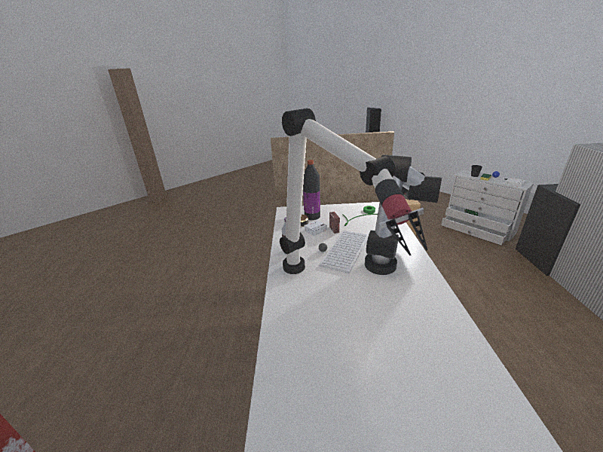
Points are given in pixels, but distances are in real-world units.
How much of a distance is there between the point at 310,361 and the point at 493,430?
446 millimetres

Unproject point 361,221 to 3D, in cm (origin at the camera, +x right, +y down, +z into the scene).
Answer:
(31.2, -2.5, 155.8)

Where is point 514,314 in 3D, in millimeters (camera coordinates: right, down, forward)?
(1351, 562, 1899)

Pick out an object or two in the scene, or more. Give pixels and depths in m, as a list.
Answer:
- bottle (311, 192): 1.515 m
- keyboard (344, 251): 1.285 m
- box (315, 227): 1.456 m

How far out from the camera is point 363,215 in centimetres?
160.7

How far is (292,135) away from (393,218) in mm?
388

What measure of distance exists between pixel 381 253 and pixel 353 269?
0.449 ft

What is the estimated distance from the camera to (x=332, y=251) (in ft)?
4.23

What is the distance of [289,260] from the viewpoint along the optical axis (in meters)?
1.18

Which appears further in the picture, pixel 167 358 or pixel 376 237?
pixel 167 358

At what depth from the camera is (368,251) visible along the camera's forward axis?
1.15 meters

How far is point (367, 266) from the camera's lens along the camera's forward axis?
3.888 feet

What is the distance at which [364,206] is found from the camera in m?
1.66

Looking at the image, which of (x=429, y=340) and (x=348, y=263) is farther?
(x=348, y=263)

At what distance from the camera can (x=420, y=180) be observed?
109.5cm

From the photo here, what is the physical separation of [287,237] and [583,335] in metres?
1.89

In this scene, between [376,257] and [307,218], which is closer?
[376,257]

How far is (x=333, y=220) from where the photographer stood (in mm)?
1434
